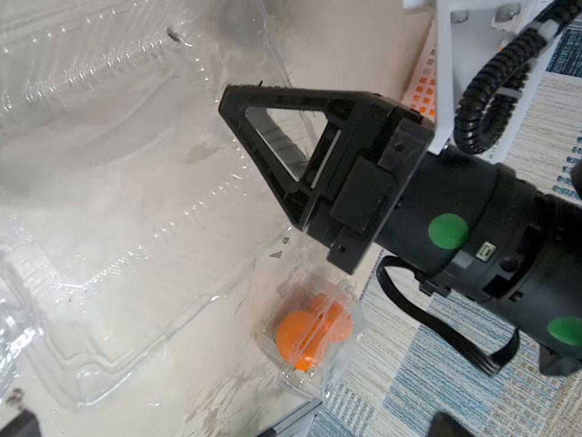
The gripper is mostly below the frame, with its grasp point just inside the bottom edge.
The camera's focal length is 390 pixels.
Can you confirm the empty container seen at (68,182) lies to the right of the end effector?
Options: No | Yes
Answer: No
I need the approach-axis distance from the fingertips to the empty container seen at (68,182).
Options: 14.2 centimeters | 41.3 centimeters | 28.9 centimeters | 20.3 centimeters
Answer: 14.2 centimeters
